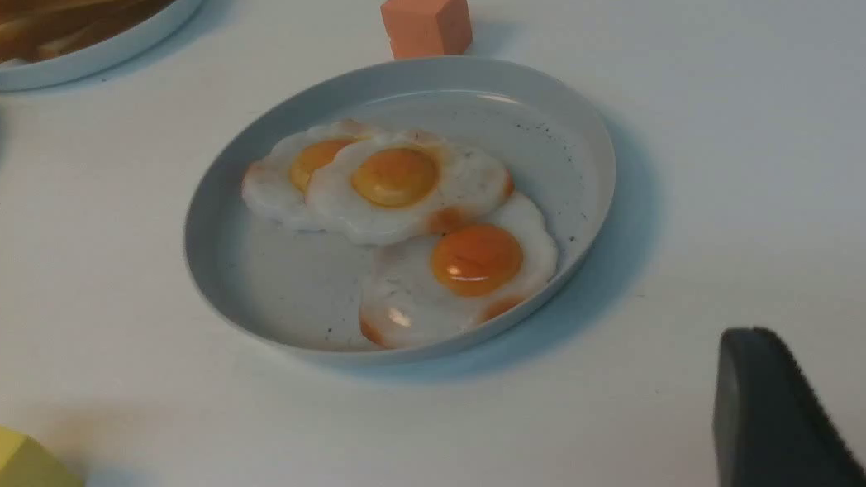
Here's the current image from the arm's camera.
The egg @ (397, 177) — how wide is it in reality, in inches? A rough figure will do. 4 inches
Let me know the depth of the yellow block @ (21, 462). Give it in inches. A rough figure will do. 9 inches
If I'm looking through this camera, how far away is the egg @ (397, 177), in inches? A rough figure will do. 13 inches
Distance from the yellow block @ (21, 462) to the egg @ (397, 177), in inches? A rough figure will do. 7 inches
